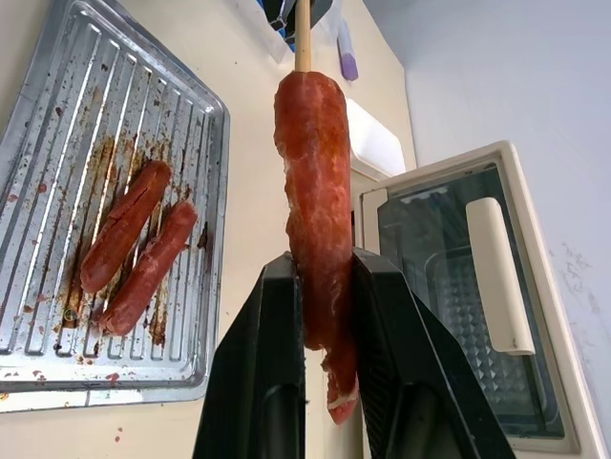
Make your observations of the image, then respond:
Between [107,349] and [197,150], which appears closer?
[107,349]

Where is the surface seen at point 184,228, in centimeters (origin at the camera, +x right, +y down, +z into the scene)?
(-7.1, -0.1, 23.1)

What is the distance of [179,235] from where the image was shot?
225mm

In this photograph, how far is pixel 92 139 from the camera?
0.215 meters

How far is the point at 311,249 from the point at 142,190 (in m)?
0.161

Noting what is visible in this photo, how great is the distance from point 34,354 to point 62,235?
0.188 feet

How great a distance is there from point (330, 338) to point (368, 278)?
0.016 m

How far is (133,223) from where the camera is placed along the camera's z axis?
0.205m

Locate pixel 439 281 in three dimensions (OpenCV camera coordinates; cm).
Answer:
(13.8, 5.1, 37.1)

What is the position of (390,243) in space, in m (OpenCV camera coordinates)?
(0.098, 0.015, 0.408)

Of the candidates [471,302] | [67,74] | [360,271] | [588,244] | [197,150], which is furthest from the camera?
[588,244]

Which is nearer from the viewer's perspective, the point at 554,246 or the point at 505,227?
the point at 505,227

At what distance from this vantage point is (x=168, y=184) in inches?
9.85

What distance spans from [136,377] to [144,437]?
1.28 inches

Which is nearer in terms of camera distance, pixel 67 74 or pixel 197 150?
pixel 67 74

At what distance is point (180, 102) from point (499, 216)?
0.276 metres

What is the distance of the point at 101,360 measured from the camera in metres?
0.191

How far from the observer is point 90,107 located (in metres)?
0.219

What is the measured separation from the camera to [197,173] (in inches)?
10.85

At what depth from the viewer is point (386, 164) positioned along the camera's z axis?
560 millimetres

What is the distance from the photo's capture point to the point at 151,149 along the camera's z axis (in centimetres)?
24.7

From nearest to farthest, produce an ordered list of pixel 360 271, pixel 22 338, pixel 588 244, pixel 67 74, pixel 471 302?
pixel 360 271
pixel 22 338
pixel 67 74
pixel 471 302
pixel 588 244

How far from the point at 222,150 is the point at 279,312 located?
9.90 inches
